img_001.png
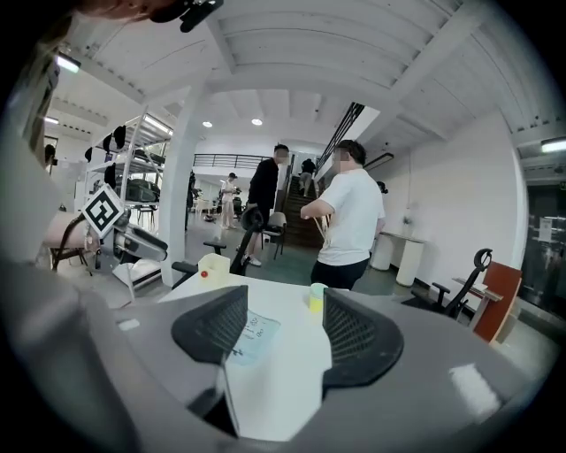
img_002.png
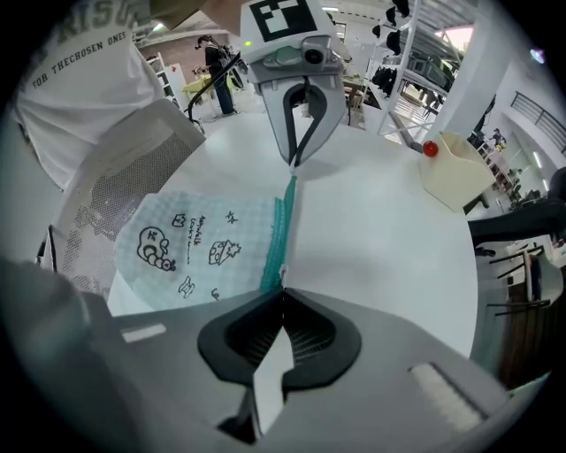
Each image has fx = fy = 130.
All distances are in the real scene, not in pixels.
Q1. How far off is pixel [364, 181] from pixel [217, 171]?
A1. 23.0 cm

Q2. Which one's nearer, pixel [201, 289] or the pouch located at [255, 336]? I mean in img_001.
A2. the pouch located at [255, 336]

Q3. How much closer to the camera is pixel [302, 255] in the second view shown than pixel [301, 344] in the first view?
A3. 17.4 cm

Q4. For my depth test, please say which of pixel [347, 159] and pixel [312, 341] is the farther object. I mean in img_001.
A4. pixel [347, 159]

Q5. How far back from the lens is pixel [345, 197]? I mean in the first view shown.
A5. 70.6 cm

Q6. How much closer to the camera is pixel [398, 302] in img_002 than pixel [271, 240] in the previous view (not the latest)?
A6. 309.7 cm

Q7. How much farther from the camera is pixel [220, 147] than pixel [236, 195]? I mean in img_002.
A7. 5.4 cm

